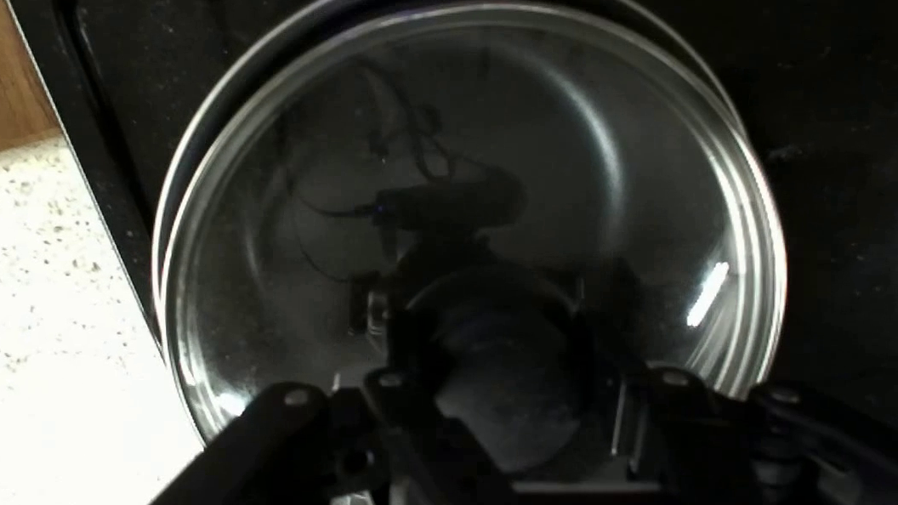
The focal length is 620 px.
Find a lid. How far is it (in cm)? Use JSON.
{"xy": [497, 118], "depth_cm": 24.6}
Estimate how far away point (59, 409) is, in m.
0.380
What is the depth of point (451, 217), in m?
0.267
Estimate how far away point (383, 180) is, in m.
0.255
